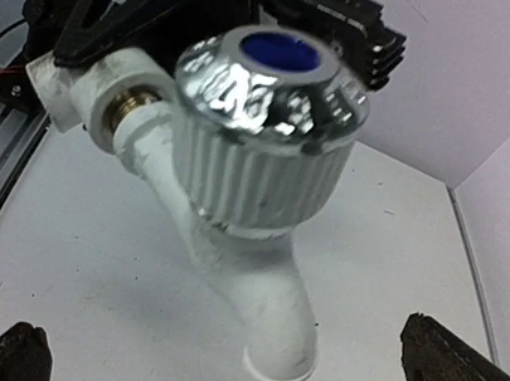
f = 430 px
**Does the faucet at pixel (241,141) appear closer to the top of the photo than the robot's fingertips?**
Yep

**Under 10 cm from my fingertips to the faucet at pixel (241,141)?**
Yep

